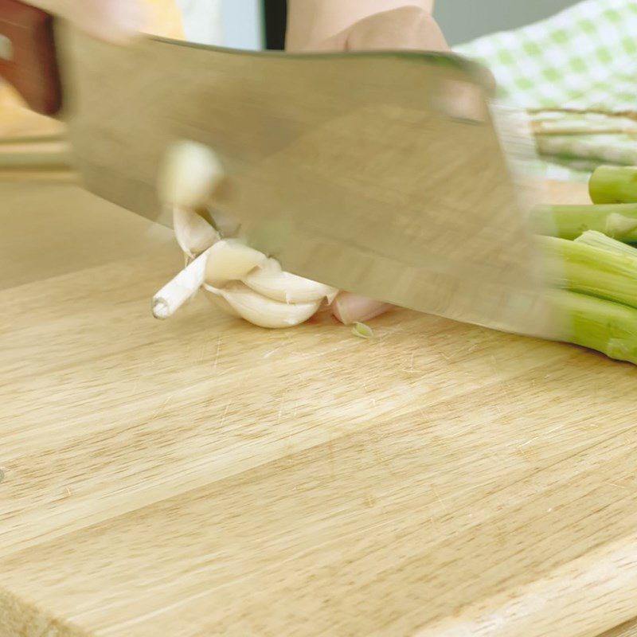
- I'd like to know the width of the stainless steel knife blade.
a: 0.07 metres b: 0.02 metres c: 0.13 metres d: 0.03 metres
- a: 0.07 metres
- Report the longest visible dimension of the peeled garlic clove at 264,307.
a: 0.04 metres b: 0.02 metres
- a: 0.04 metres
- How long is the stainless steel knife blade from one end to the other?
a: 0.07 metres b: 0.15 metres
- b: 0.15 metres
